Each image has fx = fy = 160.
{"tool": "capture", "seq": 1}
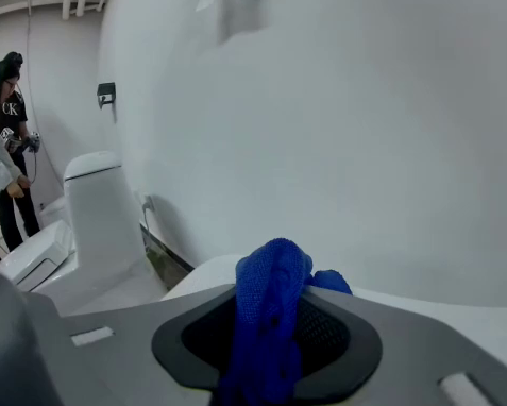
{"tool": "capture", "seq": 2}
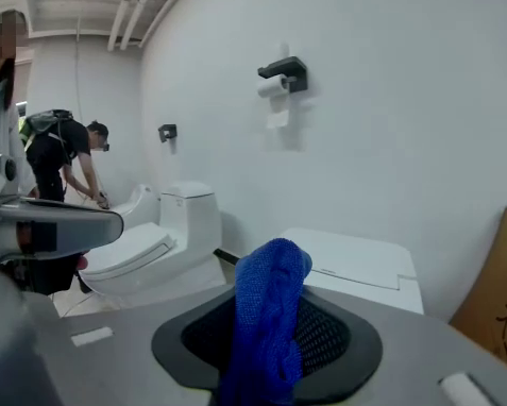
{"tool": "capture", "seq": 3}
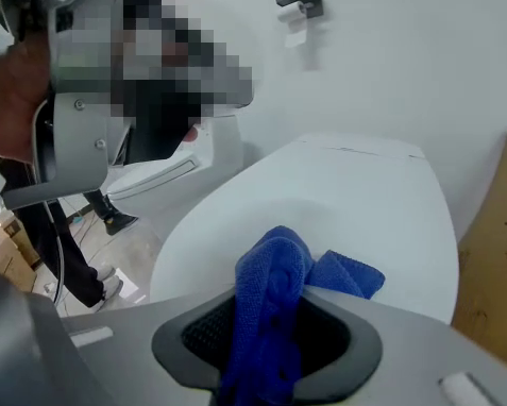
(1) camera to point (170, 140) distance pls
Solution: 116 mm
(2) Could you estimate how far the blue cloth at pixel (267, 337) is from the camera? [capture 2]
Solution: 73 mm
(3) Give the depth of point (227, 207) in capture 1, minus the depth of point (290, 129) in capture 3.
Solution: -411 mm
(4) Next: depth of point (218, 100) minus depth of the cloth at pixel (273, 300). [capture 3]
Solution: 28 mm
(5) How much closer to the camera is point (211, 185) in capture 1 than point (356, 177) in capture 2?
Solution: 112 mm
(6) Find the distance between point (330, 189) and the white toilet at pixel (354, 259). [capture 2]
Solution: 297 mm
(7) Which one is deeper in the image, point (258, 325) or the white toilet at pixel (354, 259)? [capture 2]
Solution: the white toilet at pixel (354, 259)
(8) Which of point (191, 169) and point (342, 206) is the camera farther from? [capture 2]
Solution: point (191, 169)
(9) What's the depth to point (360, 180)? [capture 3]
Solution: 246 mm
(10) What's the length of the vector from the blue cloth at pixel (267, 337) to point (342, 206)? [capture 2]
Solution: 595 mm
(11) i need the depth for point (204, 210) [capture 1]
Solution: 450 mm
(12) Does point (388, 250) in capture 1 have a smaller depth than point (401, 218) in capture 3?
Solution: no
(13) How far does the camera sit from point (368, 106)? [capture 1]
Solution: 145 mm
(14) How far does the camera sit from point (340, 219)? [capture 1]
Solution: 220 mm
